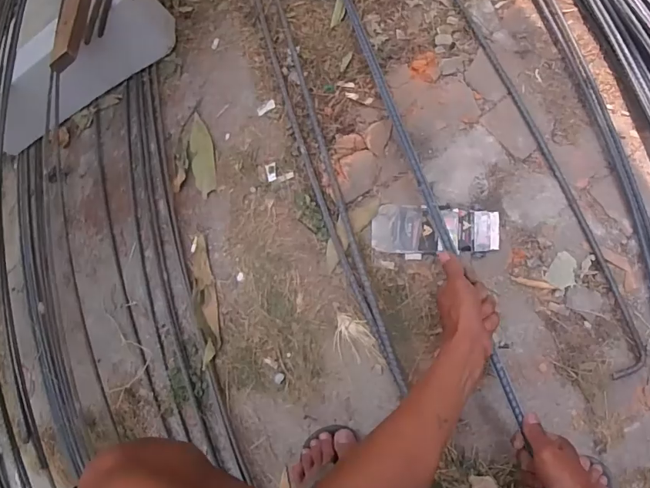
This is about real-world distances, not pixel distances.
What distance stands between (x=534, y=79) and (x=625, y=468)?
0.62 m

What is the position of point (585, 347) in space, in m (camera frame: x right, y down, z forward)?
(0.350, 0.151, 0.568)

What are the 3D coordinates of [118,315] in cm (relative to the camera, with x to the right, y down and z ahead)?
(-39.5, 13.9, 83.3)

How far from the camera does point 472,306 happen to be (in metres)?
0.52

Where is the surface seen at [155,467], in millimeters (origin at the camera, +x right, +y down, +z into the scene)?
(-129, 161, 302)

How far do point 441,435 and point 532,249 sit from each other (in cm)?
32.2

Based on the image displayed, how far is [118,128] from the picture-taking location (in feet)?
3.02

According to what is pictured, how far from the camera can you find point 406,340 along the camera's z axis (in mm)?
664

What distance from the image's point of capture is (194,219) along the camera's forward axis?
81.5 centimetres

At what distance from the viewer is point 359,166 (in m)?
0.73

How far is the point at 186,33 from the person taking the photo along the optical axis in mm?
902

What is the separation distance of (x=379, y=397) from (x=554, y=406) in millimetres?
250

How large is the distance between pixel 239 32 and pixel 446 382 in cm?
75.1

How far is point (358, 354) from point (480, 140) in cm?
36.9

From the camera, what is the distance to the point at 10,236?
3.193 feet

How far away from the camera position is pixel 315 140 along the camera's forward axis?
2.474ft

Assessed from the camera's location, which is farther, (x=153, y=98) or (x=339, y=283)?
(x=153, y=98)

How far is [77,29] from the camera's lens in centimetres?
71.3

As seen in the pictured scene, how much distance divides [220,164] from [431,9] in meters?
0.47
